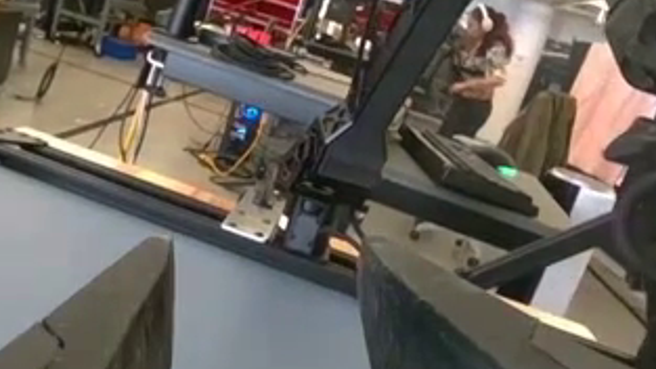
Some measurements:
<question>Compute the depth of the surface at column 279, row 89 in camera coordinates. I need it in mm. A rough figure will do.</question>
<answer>Close to 1111 millimetres.</answer>
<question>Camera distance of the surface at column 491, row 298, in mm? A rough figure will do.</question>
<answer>Estimated at 87 millimetres.</answer>
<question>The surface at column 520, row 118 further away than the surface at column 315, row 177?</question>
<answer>Yes.</answer>
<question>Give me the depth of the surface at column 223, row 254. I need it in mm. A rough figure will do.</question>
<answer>About 693 millimetres.</answer>
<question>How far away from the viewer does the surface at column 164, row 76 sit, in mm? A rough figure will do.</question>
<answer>1203 millimetres or so.</answer>
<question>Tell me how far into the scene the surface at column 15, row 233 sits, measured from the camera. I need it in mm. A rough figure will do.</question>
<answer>I'd say 563 millimetres.</answer>
